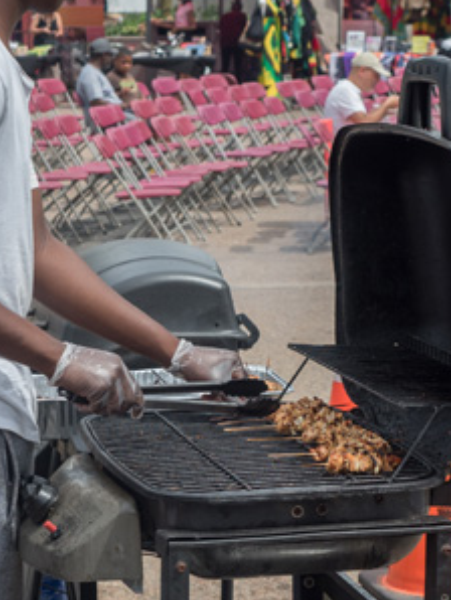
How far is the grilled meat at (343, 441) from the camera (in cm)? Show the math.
Edges: (281, 403), (389, 473)
Actual size ≈ 22.7 cm
Apparent size = √((389 - 281)² + (473 - 403)²) = 129 px
Focal length ≈ 1460 px
Depth = focal length × actual size / apparent size = 1460 × 22.7 / 129 = 256.9 cm
